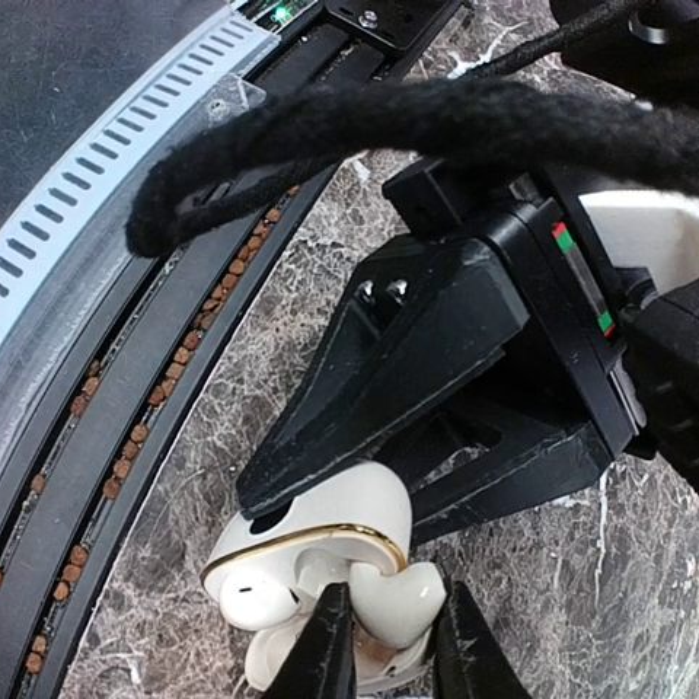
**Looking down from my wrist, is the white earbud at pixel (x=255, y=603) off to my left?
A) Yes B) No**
A

